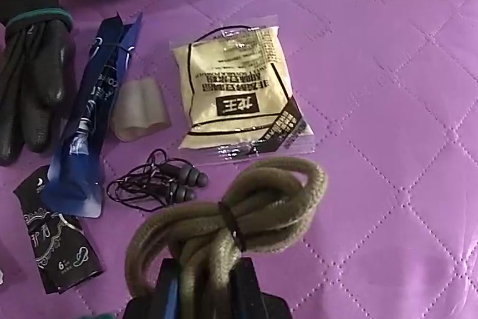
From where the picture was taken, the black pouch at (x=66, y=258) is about 6.8 inches away.
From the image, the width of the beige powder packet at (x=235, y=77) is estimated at 2.6 inches.
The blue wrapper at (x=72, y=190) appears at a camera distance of 7.5 inches.
